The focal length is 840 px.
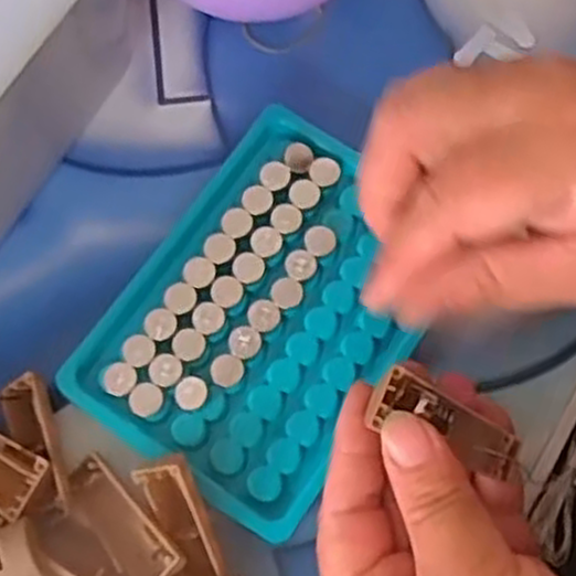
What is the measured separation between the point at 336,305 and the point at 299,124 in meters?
0.071

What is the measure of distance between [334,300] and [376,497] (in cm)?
7.5

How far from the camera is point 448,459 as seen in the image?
245 millimetres

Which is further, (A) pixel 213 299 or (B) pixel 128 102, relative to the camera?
(B) pixel 128 102

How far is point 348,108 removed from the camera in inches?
13.54

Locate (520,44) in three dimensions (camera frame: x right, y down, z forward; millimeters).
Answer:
(96, -101, 350)

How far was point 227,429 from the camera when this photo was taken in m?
0.288

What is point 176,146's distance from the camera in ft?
1.089

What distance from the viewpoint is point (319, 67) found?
34.4 cm

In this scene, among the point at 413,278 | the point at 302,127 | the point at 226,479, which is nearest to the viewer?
the point at 413,278

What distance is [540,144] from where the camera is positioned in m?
0.221

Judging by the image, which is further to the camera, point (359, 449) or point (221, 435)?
point (221, 435)

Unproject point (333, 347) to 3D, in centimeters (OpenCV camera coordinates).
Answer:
(1.6, 2.1, 29.8)

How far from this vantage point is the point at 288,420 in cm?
29.0

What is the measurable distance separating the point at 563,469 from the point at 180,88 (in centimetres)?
20.4

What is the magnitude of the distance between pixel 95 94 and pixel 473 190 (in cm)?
17.3

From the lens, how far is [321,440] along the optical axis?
289 mm

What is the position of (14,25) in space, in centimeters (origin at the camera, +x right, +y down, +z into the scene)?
(-6.9, -6.6, 21.5)

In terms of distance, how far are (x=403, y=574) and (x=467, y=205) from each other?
0.109 metres

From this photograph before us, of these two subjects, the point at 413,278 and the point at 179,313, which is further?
the point at 179,313

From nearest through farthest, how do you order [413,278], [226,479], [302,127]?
[413,278] → [226,479] → [302,127]

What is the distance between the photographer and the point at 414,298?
0.811ft
